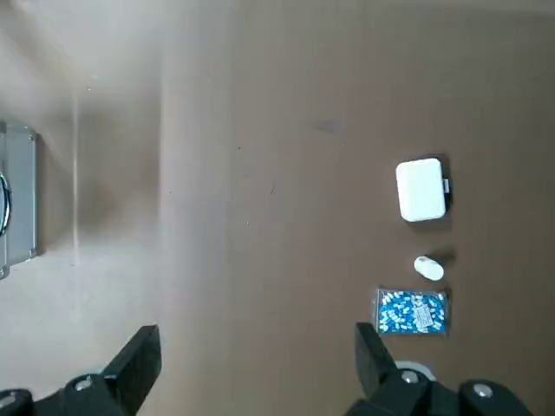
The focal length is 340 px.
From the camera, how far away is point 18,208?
592 mm

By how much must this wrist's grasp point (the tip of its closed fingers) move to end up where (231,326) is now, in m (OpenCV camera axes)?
(-0.084, 0.174, 0.500)

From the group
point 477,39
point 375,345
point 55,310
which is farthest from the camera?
point 55,310

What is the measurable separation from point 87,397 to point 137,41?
0.670 metres

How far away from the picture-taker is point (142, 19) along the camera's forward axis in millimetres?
611

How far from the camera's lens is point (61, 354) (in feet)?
2.181

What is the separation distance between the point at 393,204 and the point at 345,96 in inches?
8.71

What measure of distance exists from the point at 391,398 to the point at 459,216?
0.633m

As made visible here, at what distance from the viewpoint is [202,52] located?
24.19 inches

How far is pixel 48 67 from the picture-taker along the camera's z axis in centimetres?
61.9

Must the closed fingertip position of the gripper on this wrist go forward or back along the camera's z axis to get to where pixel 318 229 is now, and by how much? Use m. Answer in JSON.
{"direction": "forward", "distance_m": 0.483}

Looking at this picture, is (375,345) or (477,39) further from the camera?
(477,39)

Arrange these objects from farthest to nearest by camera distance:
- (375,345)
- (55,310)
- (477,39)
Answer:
(55,310), (477,39), (375,345)

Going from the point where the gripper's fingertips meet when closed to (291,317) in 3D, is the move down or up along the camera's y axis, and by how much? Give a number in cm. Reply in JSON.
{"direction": "down", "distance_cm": 15.6}

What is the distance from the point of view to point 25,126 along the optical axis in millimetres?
628

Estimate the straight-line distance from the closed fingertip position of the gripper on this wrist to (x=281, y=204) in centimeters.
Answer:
48.5

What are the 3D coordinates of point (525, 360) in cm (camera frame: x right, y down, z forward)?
(48.5, 29.7, 65.6)

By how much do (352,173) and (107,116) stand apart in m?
0.471

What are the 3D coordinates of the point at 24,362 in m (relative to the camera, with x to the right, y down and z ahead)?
(-0.507, 0.307, 0.667)

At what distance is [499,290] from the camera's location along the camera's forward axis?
0.646m

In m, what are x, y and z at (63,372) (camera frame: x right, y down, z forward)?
(-0.431, 0.327, 0.667)

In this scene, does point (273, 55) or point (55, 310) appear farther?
point (55, 310)

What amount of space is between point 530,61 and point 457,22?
0.151m

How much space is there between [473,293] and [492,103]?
361mm

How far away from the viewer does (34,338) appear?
2.174 feet

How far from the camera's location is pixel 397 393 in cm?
8.9
